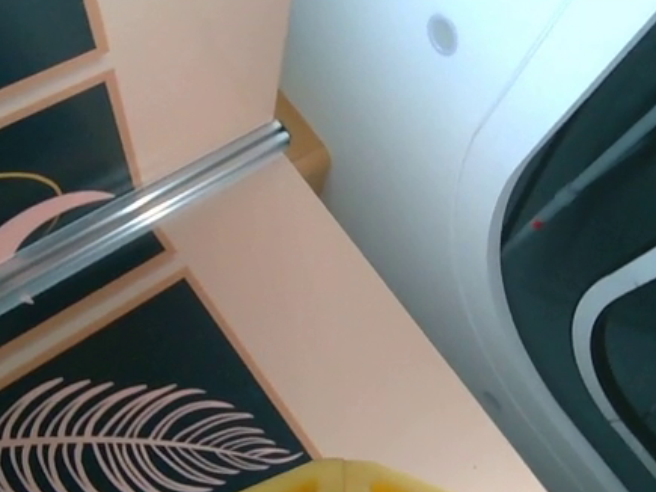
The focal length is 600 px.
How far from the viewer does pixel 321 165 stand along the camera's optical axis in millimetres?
2972

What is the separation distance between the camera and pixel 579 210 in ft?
7.499

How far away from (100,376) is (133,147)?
0.861 ft

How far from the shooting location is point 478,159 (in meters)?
2.082

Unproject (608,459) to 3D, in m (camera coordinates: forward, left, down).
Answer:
(2.441, -1.178, 0.896)

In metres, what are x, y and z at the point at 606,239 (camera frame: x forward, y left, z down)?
(2.303, -1.086, -0.026)

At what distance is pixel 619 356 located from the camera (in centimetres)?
227.9

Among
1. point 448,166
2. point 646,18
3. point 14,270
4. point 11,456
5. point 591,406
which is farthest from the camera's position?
point 591,406

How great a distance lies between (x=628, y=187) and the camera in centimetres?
220.8

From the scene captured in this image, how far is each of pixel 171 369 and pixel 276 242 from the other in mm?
207

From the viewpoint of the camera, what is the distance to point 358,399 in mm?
717

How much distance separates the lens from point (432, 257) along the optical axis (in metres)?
2.684

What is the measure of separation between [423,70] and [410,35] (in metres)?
0.122

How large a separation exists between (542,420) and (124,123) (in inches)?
97.63

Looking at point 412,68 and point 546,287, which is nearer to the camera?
point 412,68

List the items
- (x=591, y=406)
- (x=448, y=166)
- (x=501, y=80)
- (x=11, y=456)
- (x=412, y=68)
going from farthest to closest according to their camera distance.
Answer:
(x=591, y=406)
(x=448, y=166)
(x=412, y=68)
(x=501, y=80)
(x=11, y=456)

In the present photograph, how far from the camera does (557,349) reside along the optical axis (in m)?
2.487

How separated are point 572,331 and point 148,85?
195.9cm

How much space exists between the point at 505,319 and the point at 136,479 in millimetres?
2058

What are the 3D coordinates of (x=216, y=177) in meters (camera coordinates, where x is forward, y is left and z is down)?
(0.775, 0.144, -0.088)

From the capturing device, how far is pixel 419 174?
95.35 inches

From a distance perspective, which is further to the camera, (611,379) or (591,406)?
(591,406)

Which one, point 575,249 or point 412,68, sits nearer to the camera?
point 412,68
